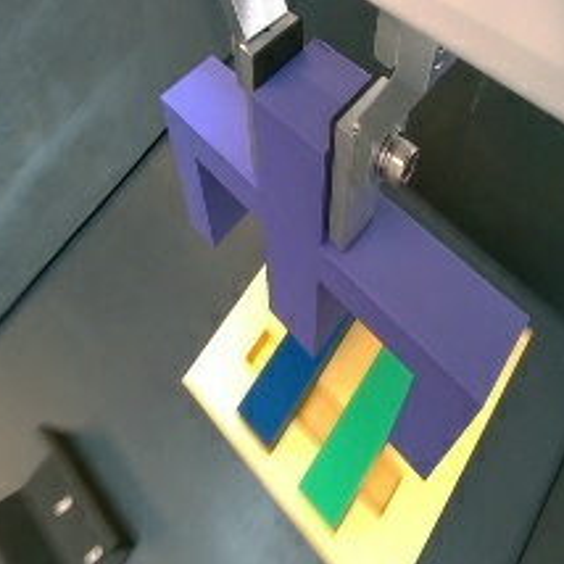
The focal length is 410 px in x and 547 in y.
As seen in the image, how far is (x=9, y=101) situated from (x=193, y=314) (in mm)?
282

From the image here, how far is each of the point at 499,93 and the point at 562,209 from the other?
10.0 cm

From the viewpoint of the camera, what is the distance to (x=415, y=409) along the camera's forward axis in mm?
150

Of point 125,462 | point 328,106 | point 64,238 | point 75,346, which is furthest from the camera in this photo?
point 64,238

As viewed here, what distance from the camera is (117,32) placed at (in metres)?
0.510

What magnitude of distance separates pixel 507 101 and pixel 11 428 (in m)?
0.557

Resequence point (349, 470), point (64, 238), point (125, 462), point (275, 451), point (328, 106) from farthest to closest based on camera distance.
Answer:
point (64, 238) → point (125, 462) → point (275, 451) → point (349, 470) → point (328, 106)

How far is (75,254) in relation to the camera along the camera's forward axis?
0.509 metres

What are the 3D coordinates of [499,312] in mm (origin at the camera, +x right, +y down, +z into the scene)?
(70, 7, 131)

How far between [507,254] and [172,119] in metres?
0.382

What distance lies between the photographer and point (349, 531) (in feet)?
1.113

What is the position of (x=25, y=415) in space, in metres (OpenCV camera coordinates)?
(-0.283, 0.110, 0.456)

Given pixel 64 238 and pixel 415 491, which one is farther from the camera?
pixel 64 238

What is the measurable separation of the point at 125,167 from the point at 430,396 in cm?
48.7

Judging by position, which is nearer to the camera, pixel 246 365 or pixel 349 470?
pixel 349 470

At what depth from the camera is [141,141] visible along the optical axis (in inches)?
21.06

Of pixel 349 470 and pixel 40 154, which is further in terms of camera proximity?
pixel 40 154

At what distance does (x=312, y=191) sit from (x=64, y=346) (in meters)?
0.438

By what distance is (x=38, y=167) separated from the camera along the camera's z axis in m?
0.488

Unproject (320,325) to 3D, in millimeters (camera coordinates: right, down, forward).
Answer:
(17, 14, 182)

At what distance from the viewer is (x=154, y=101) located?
0.537m

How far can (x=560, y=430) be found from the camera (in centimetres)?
39.3

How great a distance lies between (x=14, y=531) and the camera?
1.306 ft
